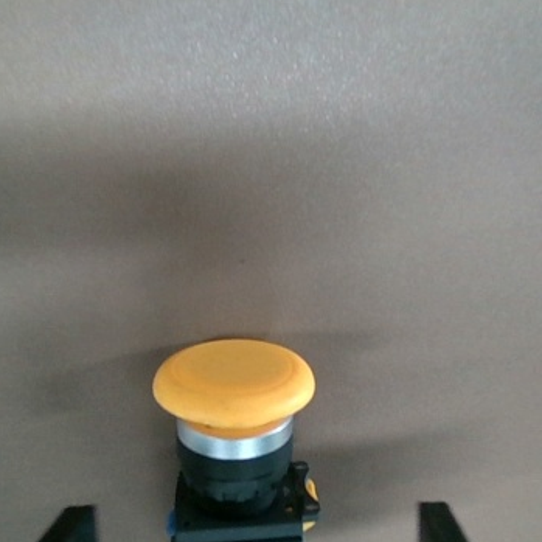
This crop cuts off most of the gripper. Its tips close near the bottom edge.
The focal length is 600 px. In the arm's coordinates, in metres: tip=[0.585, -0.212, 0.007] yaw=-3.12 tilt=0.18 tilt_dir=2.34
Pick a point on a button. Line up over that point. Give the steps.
Button: at (236, 508)
Going straight down, the gripper lands at: (257, 519)
Error right in the picture ~ -0.006 m
Error up in the picture ~ 0.014 m
Picture right, in the arm's axes = (cos(yaw), sin(yaw)) = (cos(-3.12), sin(-3.12)) = (-1.000, -0.022)
Picture up, in the arm's axes = (-sin(yaw), cos(yaw)) = (0.022, -1.000)
Move = error right * picture right + error up * picture up = -0.006 * (-1.000, -0.022) + 0.014 * (0.022, -1.000) = (0.006, -0.014) m
New position = tip + move = (0.585, -0.212) + (0.006, -0.014) = (0.591, -0.226) m
Length of the move = sqrt(0.006**2 + (-0.014)**2) = 0.015 m
Lined up to begin with (within 0.02 m)? 0.015 < 0.02, so yes
